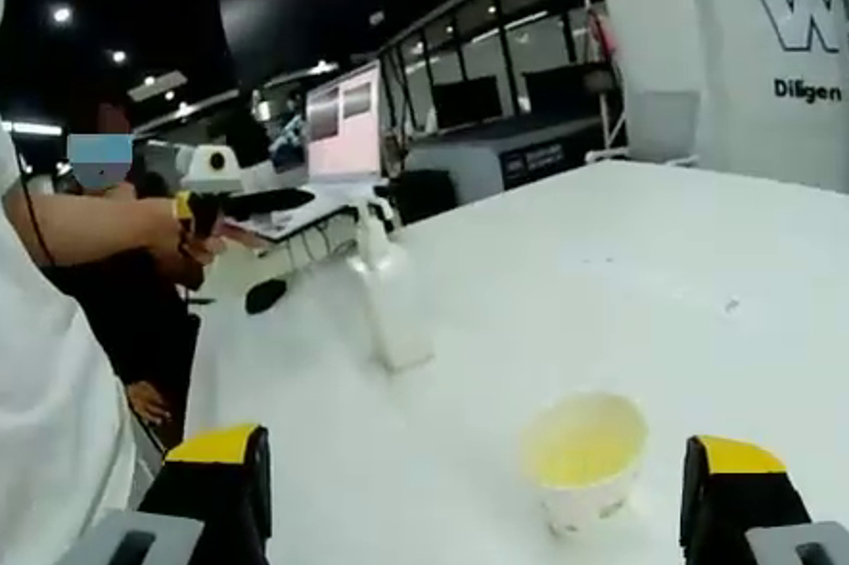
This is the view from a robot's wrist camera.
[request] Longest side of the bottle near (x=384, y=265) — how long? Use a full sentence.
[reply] Lengthwise, the bottle near (x=384, y=265) comes in at around 188 mm.
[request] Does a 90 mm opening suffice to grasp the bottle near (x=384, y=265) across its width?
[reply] yep
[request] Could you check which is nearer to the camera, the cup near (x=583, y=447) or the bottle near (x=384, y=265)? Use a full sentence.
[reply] Of the cup near (x=583, y=447) and the bottle near (x=384, y=265), the one in front from the camera's view is the cup.
